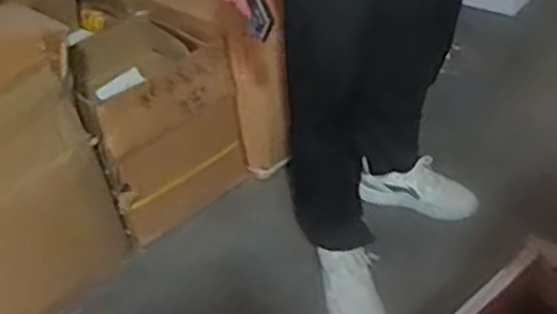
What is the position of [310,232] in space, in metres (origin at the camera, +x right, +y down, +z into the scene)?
(0.065, 0.152, 1.541)

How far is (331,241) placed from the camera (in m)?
1.537

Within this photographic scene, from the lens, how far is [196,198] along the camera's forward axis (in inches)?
70.84

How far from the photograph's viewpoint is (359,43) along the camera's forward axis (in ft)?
4.504

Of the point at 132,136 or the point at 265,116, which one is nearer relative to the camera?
the point at 132,136

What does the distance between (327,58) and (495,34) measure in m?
1.201

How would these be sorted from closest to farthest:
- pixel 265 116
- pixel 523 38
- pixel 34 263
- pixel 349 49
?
pixel 349 49 < pixel 34 263 < pixel 265 116 < pixel 523 38

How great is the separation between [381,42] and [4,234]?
807mm

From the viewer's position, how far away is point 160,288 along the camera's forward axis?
162.8cm

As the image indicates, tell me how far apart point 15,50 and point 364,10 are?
62.2 cm

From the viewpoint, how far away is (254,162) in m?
1.851

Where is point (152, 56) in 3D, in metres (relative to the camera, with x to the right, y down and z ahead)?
(-0.313, -0.251, 1.857)

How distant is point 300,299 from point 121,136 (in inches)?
19.65

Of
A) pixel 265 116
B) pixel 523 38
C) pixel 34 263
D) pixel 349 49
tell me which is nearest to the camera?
pixel 349 49

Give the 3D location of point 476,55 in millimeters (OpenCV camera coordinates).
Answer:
(643, -331, 2418)

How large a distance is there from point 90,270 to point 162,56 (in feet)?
1.844

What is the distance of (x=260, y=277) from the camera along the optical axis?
1.589 metres

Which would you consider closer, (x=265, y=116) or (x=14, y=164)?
(x=14, y=164)

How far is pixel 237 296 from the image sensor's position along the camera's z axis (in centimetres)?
157.9

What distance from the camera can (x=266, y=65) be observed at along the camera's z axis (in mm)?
1708

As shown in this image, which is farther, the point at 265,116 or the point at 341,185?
the point at 265,116

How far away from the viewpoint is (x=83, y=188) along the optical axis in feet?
5.034

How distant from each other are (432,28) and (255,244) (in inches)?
23.49
